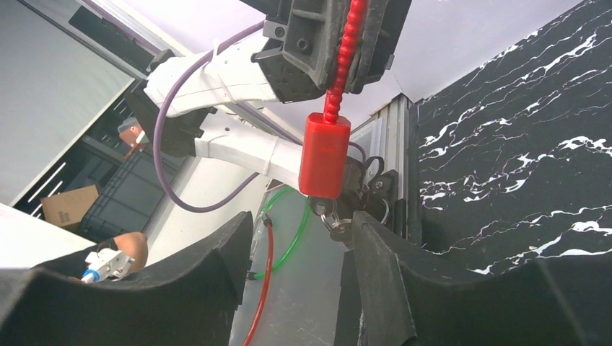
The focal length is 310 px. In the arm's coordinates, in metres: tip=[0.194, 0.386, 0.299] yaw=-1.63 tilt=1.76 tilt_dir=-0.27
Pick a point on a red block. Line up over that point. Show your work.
Red block: pixel (325, 136)
Going straight down, the gripper lands: below the image
Offset right in the image ≈ 0.038 m
Offset up in the image ≈ -0.003 m
Image right, in the arm's axes = (cos(yaw), sin(yaw)) = (cos(-1.63), sin(-1.63)) = (-0.059, -0.998)
Image up, in the arm's axes = (-sin(yaw), cos(yaw)) = (0.998, -0.059)
Move = offset right × image right + offset up × image up = 0.038 × (-0.059, -0.998) + (-0.003) × (0.998, -0.059) = (-0.005, -0.038) m
New position = tip + move = (0.194, 0.386) + (-0.005, -0.038) = (0.189, 0.348) m
Length of the move = √((-0.005)² + (-0.038)²) = 0.038 m
Already lined up (within 0.02 m)? 0.038 ≥ 0.02, so no
